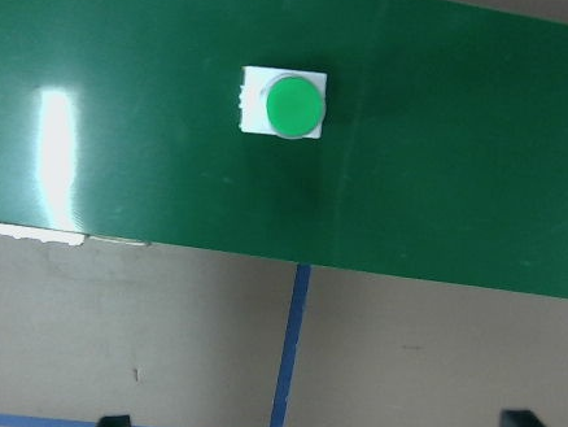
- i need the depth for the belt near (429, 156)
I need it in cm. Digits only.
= 33.1
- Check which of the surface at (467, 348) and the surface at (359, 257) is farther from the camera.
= surface at (467, 348)
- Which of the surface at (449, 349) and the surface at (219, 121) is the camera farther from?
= surface at (449, 349)
